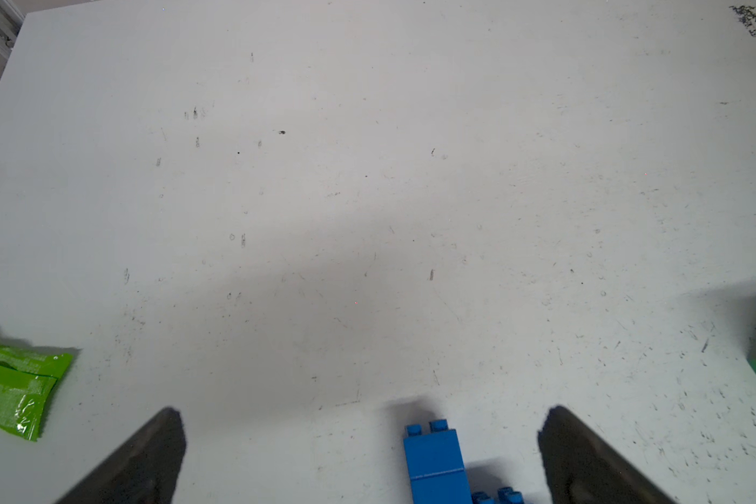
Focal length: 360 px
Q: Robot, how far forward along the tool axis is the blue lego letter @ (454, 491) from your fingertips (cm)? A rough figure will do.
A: 5 centimetres
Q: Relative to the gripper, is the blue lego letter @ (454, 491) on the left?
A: No
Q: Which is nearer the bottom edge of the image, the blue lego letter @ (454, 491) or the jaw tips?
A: The blue lego letter @ (454, 491)
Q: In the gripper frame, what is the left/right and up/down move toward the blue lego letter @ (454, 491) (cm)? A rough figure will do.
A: Right 5 centimetres and down 13 centimetres
